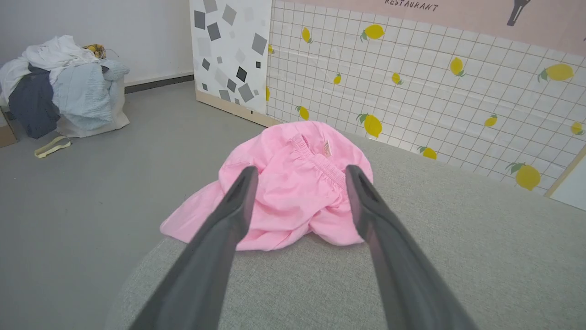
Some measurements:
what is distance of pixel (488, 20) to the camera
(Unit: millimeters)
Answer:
About 605 millimeters
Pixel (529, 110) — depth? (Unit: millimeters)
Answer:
About 645 millimeters
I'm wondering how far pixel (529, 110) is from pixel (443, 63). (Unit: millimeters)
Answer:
About 285 millimeters
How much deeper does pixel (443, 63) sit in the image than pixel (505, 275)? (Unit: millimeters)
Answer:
About 470 millimeters
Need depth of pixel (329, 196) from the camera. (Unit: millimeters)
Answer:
About 267 millimeters
